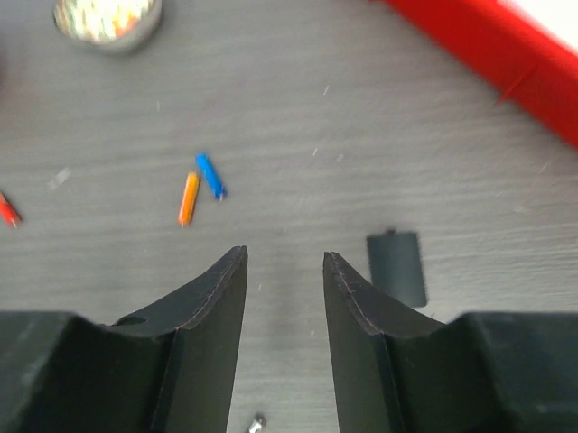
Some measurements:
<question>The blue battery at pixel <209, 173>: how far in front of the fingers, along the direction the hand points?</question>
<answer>5.3 in</answer>
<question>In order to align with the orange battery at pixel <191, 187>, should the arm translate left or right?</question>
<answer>left</answer>
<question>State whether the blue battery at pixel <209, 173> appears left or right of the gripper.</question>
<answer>left</answer>
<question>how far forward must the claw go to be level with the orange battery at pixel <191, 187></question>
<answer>4.9 in</answer>
